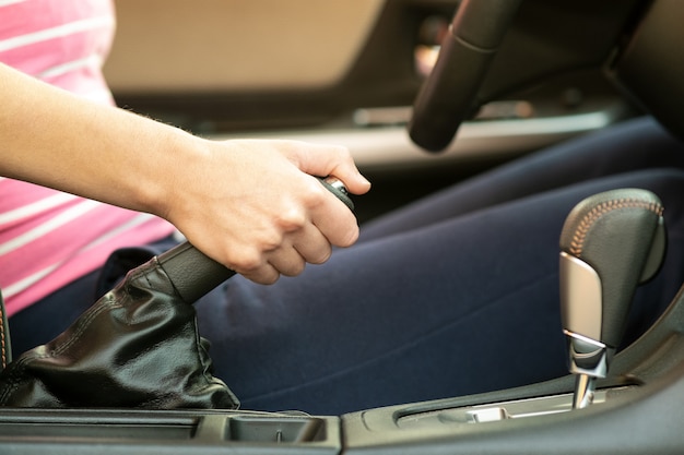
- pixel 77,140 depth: 34.1 in.
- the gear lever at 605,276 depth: 32.7 in.
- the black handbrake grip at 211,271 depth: 34.3 in.
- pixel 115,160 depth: 34.1 in.
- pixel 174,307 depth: 33.8 in.
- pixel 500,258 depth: 41.7 in.
